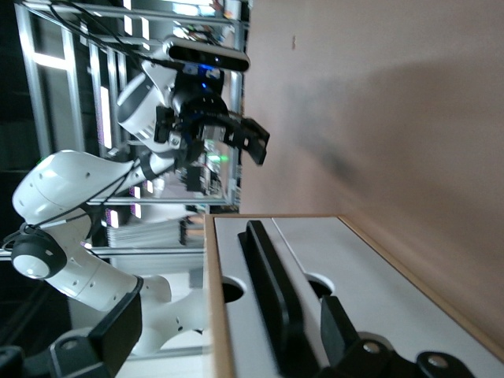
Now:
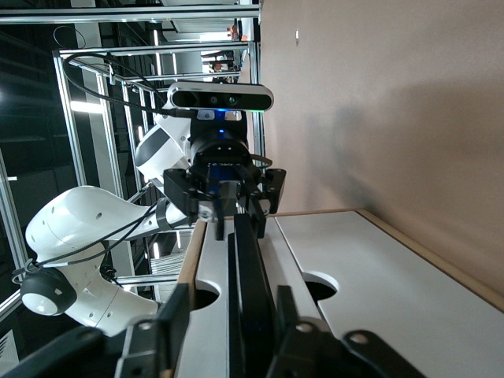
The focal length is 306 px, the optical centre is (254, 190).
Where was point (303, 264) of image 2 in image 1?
[304, 265]
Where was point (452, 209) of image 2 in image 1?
[419, 232]
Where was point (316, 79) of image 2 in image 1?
[311, 90]
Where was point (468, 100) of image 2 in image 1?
[442, 156]
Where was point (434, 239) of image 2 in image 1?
[401, 251]
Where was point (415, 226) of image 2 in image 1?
[387, 239]
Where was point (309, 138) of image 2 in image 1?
[296, 139]
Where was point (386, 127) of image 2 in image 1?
[373, 154]
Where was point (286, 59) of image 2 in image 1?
[279, 57]
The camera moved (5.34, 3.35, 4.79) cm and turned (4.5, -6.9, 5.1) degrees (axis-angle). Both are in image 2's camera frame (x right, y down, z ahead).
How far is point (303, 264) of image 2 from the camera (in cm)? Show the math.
Same point in image 1: (304, 265)
Lens distortion: small
Corrected for the turn = (304, 265) rotated by (-4.5, 6.9, -5.1) degrees = (352, 287)
Disparity in x = 352 - 303 = 49 px
Pixels from centre = 352 - 254 = 98 px
Depth = (focal length * move right - pixels from centre * move ahead) / disparity = (306 * 5.34 - 98 * 4.79) / 49 = (1634.04 - 469.42) / 49 = 1164.62 / 49 = 23.8 cm
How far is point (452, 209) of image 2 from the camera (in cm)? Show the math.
Same point in image 1: (419, 232)
Lens distortion: small
Corrected for the turn = (419, 232) rotated by (-4.5, 6.9, -5.1) degrees = (477, 243)
Disparity in y = 243 - 209 = 34 px
Pixels from centre = 243 - 190 = 53 px
Depth = (focal length * move down - pixels from centre * move ahead) / disparity = (306 * 3.35 - 53 * 4.79) / 34 = (1025.1 - 253.87) / 34 = 771.23 / 34 = 22.7 cm
